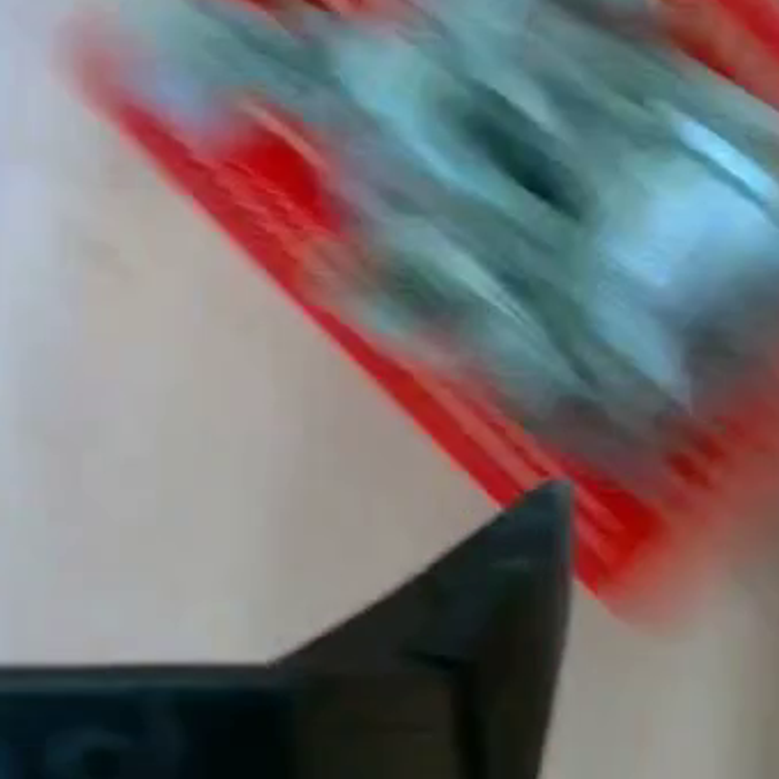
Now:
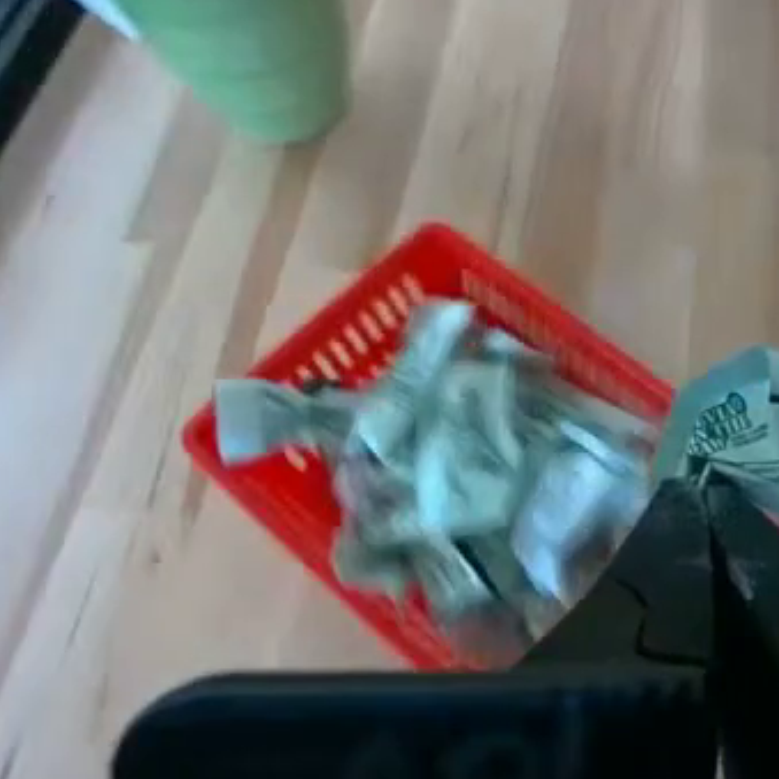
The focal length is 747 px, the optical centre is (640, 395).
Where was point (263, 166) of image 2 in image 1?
out of view
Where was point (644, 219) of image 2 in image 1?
out of view
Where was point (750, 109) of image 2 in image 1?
out of view
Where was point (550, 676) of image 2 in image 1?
on the gripper
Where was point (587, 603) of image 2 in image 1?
on the gripper
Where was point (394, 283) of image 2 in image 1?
out of view
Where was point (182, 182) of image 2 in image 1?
out of view
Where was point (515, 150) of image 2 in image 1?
out of view
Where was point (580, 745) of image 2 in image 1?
on the gripper
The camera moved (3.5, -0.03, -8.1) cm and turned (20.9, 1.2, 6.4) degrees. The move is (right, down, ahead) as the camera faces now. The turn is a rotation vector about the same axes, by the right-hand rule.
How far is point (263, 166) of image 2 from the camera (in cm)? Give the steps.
Match in image 1: out of view, so can't triangulate
Depth by eye ≈ 35.7 cm
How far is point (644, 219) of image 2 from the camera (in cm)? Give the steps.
Match in image 1: out of view, so can't triangulate
Depth by eye ≈ 35.4 cm
